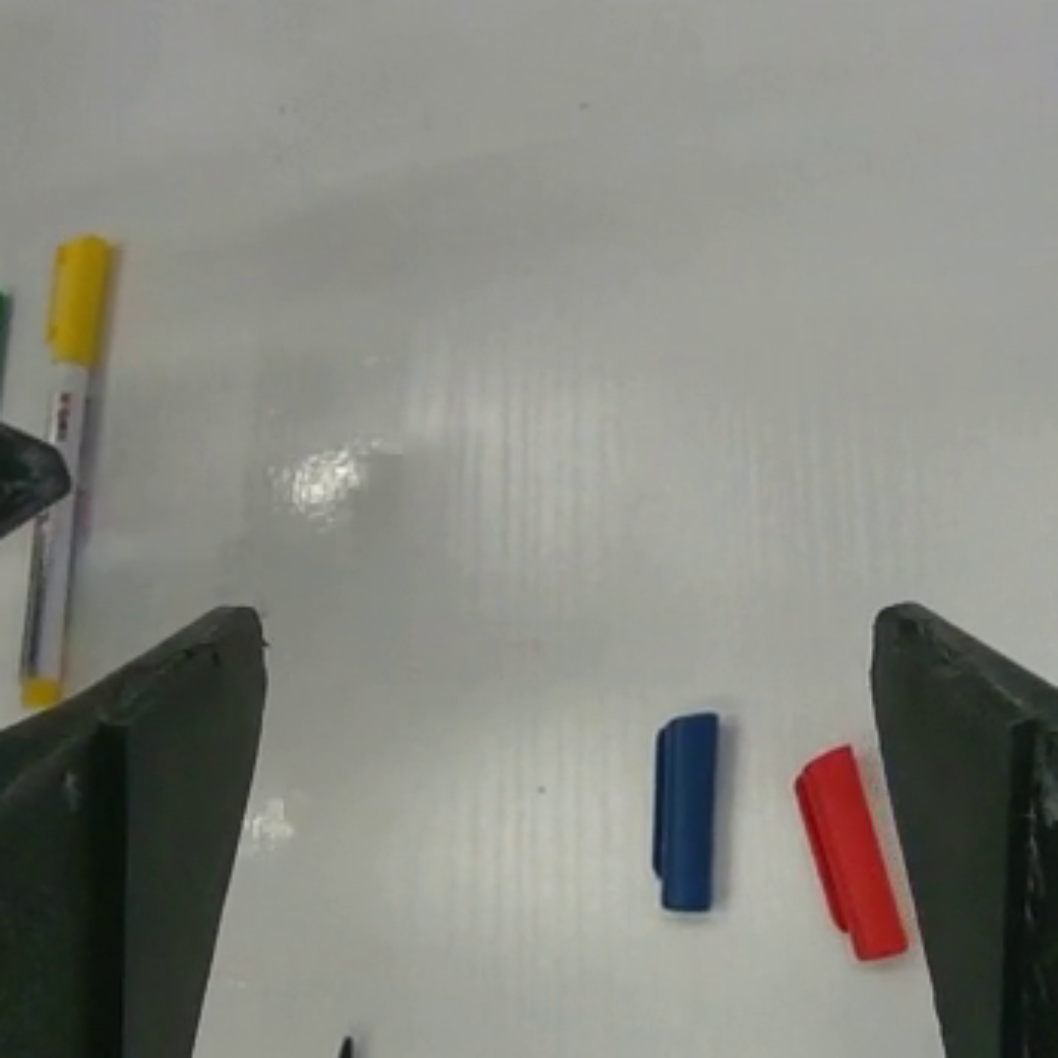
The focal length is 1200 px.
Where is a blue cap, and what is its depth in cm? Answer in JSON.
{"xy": [687, 812], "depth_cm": 25.4}
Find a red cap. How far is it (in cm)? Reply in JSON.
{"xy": [852, 852], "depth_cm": 24.1}
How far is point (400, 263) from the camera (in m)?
0.326
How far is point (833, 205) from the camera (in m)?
0.285
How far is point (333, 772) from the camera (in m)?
0.295
